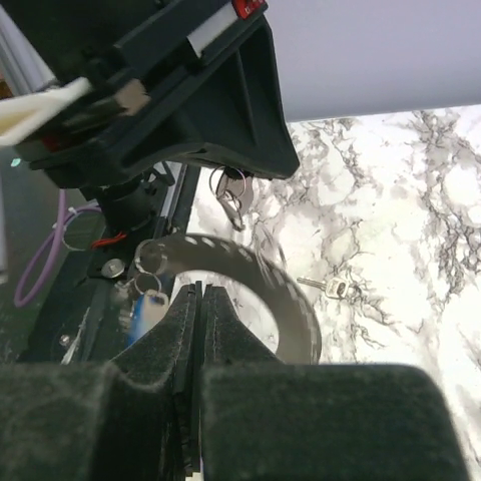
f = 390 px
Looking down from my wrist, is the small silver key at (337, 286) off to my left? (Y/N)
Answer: N
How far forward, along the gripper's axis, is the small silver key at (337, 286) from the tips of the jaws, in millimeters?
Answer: approximately 150 mm
